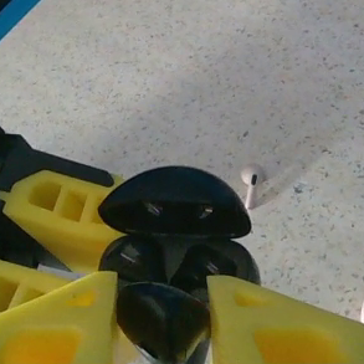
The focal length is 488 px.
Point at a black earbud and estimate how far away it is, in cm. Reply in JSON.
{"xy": [159, 316], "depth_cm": 8.5}
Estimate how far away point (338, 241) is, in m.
0.298
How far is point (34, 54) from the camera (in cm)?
58.4
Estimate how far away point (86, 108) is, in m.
0.480
